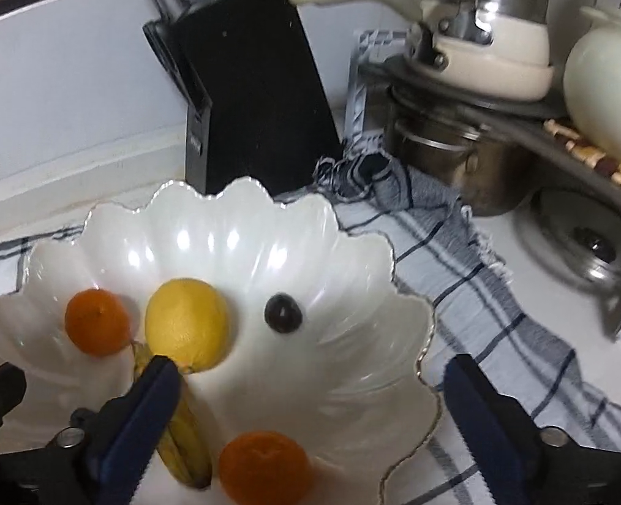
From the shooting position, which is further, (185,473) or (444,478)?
(444,478)

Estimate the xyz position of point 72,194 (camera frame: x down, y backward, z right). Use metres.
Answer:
(-0.069, -0.385, -0.285)

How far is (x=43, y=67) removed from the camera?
29.4cm

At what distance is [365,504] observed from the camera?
13.2cm

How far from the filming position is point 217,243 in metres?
0.296

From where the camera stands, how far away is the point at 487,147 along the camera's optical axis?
1.106 ft

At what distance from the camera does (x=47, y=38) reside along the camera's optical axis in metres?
0.278

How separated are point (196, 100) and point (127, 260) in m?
0.155

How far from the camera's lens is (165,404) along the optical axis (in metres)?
0.097

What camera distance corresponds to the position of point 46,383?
0.201m

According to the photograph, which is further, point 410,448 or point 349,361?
point 349,361

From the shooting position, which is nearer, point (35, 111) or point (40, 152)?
point (35, 111)

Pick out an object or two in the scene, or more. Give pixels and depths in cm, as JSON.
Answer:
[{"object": "black knife block", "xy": [249, 89], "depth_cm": 31.2}, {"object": "lemon", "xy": [185, 313], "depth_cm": 21.1}, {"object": "pot rack", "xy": [519, 128], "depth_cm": 28.4}, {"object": "dark plum", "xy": [283, 313], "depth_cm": 26.0}, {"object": "banana", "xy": [179, 439], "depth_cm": 17.4}, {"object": "white scalloped bowl", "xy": [207, 226], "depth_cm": 29.6}]

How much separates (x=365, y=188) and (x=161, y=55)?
0.802ft

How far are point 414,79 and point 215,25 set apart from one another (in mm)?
205

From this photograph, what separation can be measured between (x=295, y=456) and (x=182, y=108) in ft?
1.293

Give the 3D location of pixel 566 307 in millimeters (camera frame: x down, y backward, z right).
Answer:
(52, -299, 245)

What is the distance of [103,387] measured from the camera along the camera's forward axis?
220 mm
